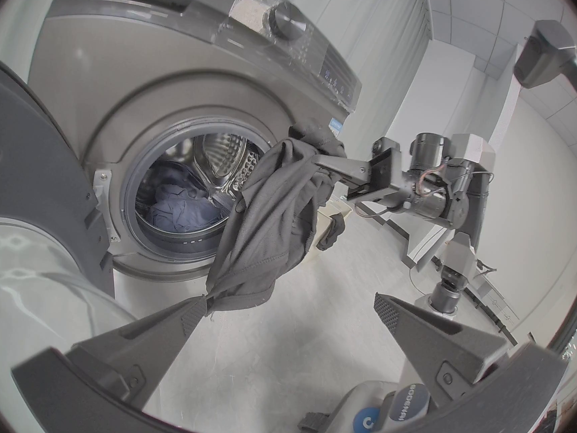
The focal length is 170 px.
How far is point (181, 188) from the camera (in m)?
0.549
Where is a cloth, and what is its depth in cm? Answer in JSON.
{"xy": [182, 208], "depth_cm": 44.8}
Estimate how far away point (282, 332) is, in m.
0.594
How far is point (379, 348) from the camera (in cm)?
65.7
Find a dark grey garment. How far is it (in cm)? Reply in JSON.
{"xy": [270, 231], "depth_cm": 20.4}
